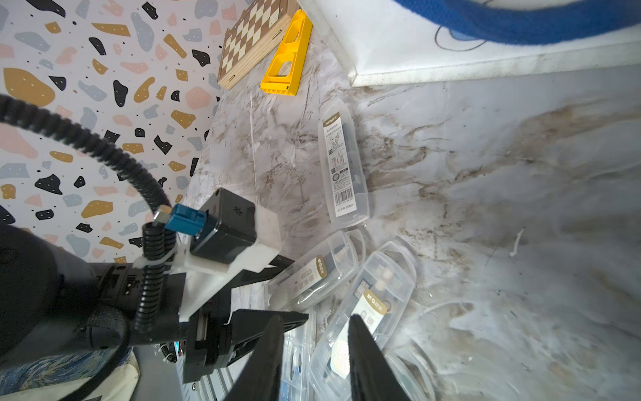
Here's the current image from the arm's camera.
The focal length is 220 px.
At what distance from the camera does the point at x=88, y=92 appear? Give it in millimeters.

I'd say 479 millimeters.

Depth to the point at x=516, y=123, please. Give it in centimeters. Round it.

16 centimeters, roughly.

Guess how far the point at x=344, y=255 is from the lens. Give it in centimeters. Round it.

Close to 22 centimeters.

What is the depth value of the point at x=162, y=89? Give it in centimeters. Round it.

I'd say 55 centimeters.

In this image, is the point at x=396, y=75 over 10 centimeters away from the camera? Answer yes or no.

Yes

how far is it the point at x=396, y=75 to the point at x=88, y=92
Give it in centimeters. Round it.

Approximately 63 centimeters.

